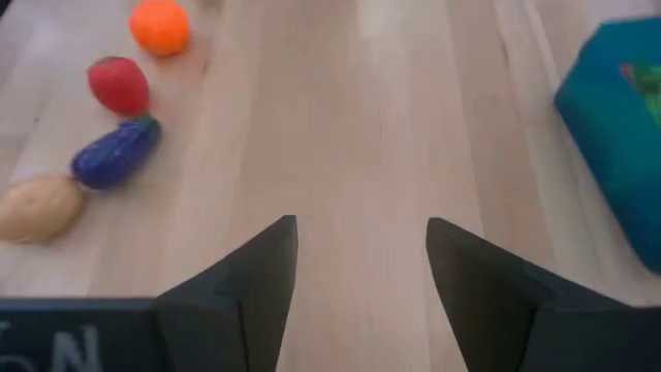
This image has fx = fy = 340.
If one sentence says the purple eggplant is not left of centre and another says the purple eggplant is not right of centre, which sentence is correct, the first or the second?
The second.
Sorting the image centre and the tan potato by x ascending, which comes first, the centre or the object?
The object.
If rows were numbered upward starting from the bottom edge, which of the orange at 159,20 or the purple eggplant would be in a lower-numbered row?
The purple eggplant.
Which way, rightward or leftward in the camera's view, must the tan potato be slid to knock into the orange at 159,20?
Rightward.
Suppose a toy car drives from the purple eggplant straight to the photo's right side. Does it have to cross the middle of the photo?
Yes.
